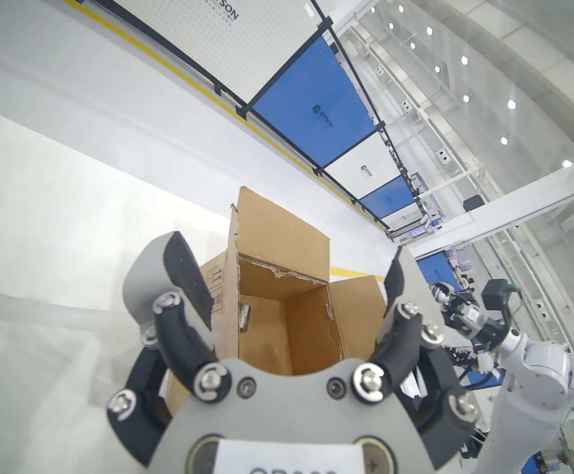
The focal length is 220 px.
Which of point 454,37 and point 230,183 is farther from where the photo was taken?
point 454,37

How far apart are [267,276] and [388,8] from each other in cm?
1021.6

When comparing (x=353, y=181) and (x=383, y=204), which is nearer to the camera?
(x=353, y=181)

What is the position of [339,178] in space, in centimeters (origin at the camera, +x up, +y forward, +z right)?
(96.1, 351.0, 77.3)

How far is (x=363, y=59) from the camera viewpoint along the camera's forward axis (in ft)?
20.799

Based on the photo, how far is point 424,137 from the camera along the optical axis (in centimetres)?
678.7

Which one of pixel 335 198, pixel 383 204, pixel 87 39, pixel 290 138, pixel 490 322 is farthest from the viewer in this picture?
pixel 383 204

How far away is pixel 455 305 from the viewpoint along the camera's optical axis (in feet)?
1.446

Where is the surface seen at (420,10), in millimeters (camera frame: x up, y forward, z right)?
(7521, 6321, 4245)

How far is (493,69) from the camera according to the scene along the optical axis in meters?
5.525

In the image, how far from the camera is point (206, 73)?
6.021 feet

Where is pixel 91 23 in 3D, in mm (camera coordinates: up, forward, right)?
(1376, 1194, -1298)

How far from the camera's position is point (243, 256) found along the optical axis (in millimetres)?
368

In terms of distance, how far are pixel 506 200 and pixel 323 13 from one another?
20.009ft

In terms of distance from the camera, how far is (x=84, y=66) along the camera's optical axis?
107.5 cm

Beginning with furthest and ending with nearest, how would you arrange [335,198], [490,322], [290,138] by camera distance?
[335,198]
[290,138]
[490,322]

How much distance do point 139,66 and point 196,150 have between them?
0.691m

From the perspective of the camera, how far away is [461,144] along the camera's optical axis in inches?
258.39

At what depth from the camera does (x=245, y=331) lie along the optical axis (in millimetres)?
476

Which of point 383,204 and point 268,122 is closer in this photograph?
point 268,122

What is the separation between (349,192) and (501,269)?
21.331 ft

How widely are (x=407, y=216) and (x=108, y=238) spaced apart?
19.277 ft

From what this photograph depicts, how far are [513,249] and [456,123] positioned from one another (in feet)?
14.828
